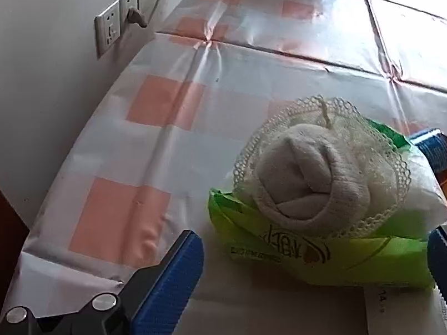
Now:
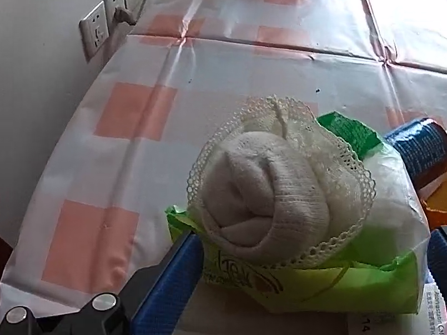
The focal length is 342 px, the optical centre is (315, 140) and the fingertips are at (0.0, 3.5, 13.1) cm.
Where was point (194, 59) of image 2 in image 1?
[220, 61]
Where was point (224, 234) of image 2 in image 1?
[280, 209]
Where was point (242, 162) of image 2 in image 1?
[304, 146]
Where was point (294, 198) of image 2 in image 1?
[347, 179]
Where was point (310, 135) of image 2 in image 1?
[352, 131]
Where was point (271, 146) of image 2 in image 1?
[325, 136]
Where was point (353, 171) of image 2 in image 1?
[392, 162]
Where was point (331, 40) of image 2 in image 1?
[344, 56]
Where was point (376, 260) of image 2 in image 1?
[409, 235]
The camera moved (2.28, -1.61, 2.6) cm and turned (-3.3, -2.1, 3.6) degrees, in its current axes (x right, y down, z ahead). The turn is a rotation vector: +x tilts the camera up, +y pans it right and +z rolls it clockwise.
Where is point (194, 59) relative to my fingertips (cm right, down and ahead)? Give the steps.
Same point in image 1: (220, 61)
Lens distortion: too large to triangulate
Depth by eye ≈ 28.2 cm
Right of the camera ≈ -10.6 cm
Down from the camera ≈ -7.1 cm
From the fingertips = (right, down, depth) - fingertips = (-10.6, -7.1, 28.2) - (0.0, 3.5, 13.1) = (-10.6, -10.6, 15.1) cm
Between the fingers? no
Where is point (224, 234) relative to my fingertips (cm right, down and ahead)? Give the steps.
Same point in image 1: (280, 209)
Lens distortion: small
With the camera's turn undone = (280, 209) rotated by (3.3, 2.1, -3.6) degrees = (297, 190)
Disparity in x = 297 - 224 = 73 px
Pixels from centre = 297 - 315 = -18 px
Depth = (focal length * move right - pixels from centre * move ahead) / disparity = (342 * 2.28 - (-18) * 2.6) / 73 = (779.76 - (-46.8)) / 73 = 826.56 / 73 = 11.3 cm
Right of the camera ≈ -3.2 cm
Down from the camera ≈ 3.3 cm
From the fingertips = (right, down, depth) - fingertips = (-3.2, 3.3, 11.3) - (0.0, 3.5, 13.1) = (-3.2, -0.2, -1.8) cm
Between the fingers? maybe
